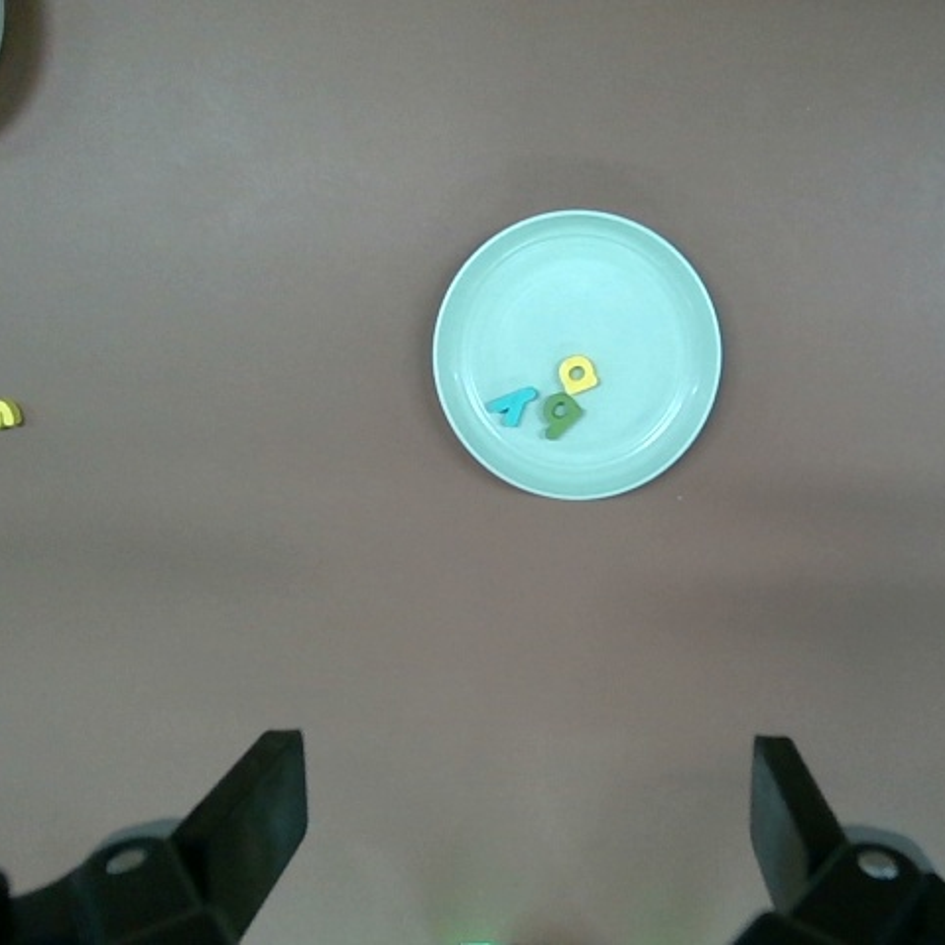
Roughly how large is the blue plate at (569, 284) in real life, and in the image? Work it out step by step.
Real span ≈ 19.8 cm
Edges: (577, 211), (577, 499)
Apparent span = 499 - 211 = 288 px
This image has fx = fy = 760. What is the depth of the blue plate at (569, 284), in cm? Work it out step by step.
Distance from the camera = focal length · real span / apparent span = 760 · 19.8 / 288 = 52.2 cm
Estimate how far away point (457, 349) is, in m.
0.531
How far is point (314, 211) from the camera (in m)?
0.524
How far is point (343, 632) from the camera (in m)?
0.594
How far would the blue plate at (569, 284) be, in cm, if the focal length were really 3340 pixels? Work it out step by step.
Distance from the camera = focal length · real span / apparent span = 3340 · 19.8 / 288 = 229.6 cm
